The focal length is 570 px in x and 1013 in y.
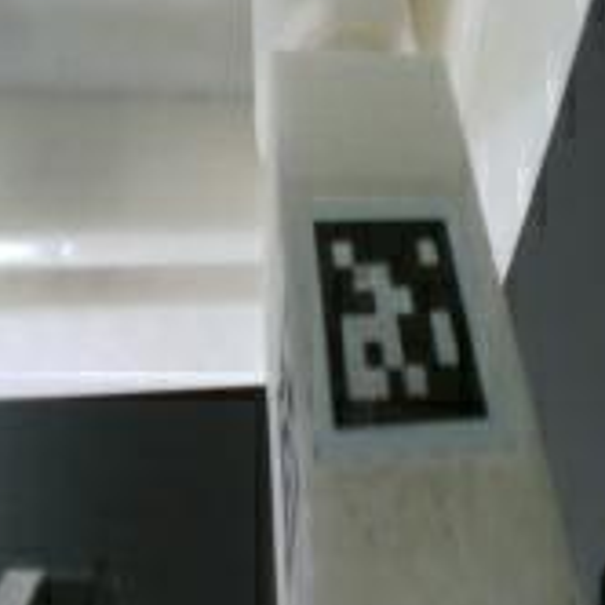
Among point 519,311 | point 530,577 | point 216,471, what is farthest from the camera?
point 216,471

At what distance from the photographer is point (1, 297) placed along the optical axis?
0.434ft

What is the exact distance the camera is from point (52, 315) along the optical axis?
0.442ft

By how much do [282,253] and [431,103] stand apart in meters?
0.034

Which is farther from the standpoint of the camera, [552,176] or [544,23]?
[552,176]

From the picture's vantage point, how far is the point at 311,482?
7.1 centimetres

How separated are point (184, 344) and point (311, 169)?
6.0cm

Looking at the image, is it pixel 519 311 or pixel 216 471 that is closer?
pixel 519 311

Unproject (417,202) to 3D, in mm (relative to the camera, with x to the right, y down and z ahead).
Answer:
(18, -9, 92)

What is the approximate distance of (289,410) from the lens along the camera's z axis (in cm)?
8.1

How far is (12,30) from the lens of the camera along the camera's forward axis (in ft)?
0.440

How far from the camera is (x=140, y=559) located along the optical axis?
0.850 feet

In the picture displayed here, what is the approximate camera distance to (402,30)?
0.114 m

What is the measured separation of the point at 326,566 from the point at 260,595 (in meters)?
0.231

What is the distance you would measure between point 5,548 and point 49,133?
0.477ft

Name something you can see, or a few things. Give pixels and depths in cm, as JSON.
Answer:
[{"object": "leg", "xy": [399, 344], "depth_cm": 8.0}]

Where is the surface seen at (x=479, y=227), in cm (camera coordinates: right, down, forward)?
(2.8, -0.7, 9.1)

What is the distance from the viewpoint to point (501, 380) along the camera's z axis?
79mm
